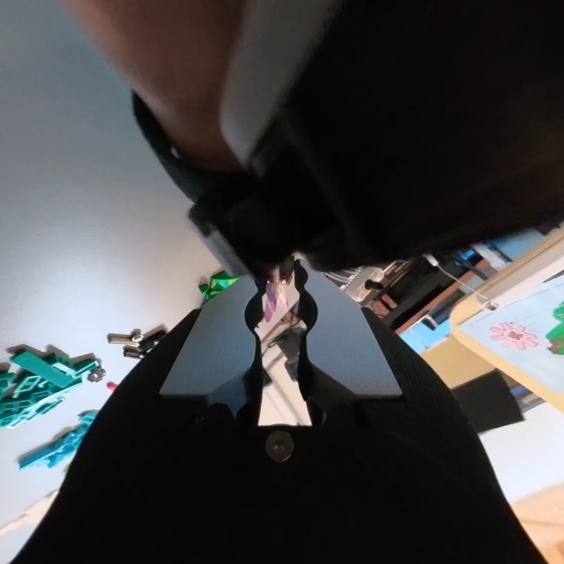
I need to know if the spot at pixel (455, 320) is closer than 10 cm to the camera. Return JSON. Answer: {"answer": false}
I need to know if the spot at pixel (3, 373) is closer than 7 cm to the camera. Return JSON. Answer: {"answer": false}
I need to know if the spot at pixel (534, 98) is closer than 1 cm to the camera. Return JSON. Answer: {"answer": false}
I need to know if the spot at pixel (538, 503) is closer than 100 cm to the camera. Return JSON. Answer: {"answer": false}
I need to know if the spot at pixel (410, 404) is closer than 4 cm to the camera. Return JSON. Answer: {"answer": false}
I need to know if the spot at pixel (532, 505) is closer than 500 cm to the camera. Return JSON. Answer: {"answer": true}
